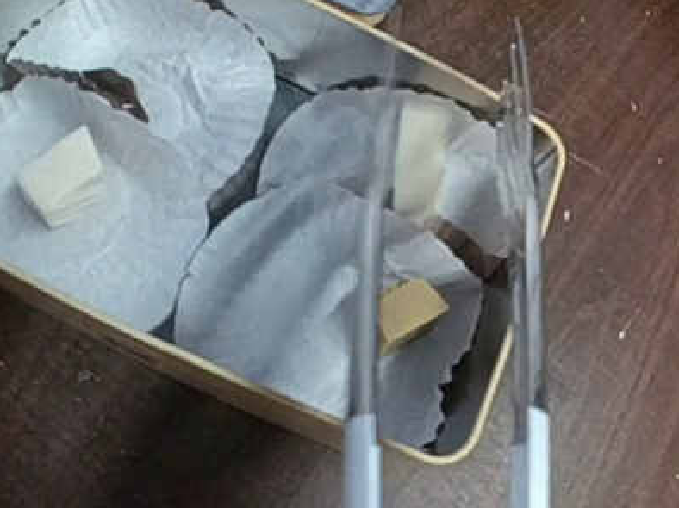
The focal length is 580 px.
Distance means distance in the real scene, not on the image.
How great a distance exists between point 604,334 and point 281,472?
137 millimetres

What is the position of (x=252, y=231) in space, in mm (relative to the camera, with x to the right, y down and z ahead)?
(-27, -7, 182)

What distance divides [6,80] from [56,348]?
0.329ft

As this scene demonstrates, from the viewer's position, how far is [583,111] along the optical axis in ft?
0.836

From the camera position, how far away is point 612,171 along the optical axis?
0.246 metres

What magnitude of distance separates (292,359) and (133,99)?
0.104m

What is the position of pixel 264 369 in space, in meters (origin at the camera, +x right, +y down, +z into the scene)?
(-0.023, 0.035, 0.176)

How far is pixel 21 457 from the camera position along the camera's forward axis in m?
0.157

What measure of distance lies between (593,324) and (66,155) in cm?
20.0

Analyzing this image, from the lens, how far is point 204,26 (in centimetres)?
20.2

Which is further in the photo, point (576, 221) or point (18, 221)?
point (576, 221)

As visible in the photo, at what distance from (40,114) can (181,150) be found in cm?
6.4

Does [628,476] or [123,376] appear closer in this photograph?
[123,376]

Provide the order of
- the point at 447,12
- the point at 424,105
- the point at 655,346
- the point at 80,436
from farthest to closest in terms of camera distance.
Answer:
the point at 447,12, the point at 655,346, the point at 424,105, the point at 80,436

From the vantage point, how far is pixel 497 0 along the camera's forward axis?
26.9cm

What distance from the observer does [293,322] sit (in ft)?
0.600

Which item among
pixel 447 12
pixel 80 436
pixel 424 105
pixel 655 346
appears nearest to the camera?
pixel 80 436

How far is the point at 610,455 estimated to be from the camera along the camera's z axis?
19.6 cm

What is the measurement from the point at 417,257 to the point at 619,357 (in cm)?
10.0

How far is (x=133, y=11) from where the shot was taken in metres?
0.204

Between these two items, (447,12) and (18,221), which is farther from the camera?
(447,12)

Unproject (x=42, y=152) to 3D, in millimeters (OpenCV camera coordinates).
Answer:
(-105, -38, 187)

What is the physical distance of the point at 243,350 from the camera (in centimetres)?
17.6
